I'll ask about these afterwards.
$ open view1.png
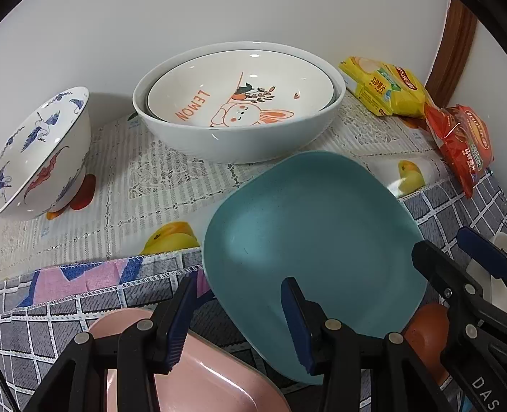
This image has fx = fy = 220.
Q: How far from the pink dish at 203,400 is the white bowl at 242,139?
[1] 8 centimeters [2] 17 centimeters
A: [2] 17 centimeters
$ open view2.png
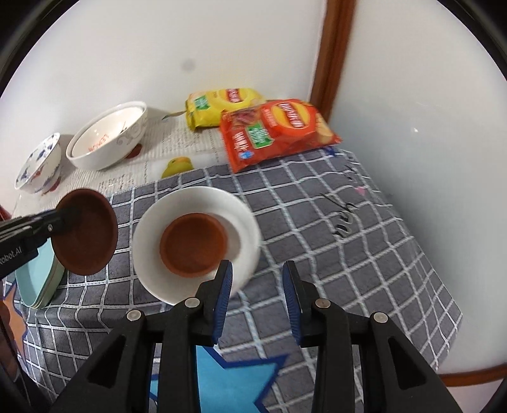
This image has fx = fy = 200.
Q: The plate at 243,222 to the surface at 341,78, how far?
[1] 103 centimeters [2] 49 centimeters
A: [2] 49 centimeters
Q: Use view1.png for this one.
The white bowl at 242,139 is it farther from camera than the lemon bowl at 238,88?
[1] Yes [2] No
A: [2] No
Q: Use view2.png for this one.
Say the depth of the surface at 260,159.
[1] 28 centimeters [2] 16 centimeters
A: [1] 28 centimeters
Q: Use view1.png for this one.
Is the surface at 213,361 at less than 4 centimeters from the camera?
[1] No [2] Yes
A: [1] No
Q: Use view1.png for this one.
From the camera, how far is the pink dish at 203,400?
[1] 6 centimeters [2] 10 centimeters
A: [2] 10 centimeters
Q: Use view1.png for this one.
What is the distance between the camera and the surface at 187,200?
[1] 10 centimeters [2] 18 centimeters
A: [2] 18 centimeters
